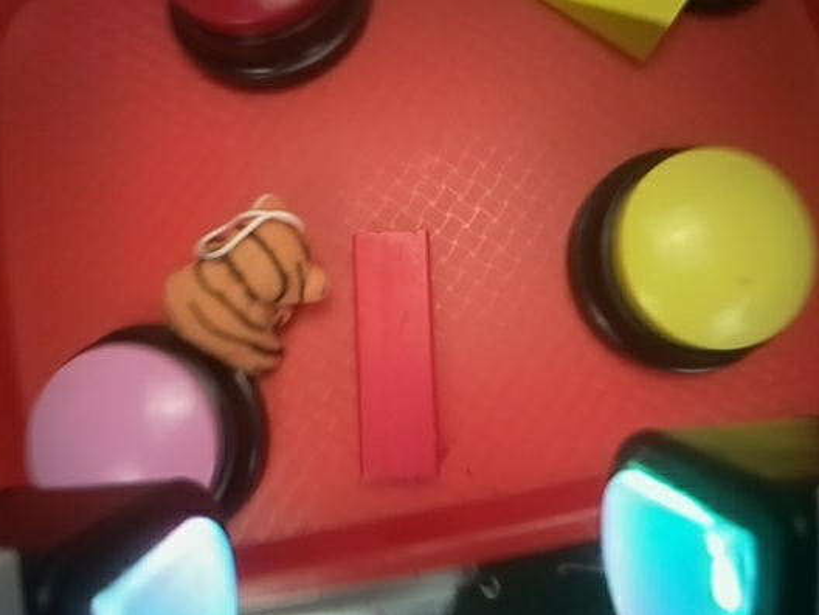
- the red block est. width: 0.029 meters
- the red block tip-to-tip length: 0.096 meters
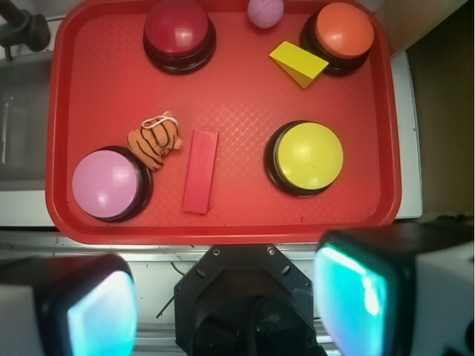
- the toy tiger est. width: 0.059 meters
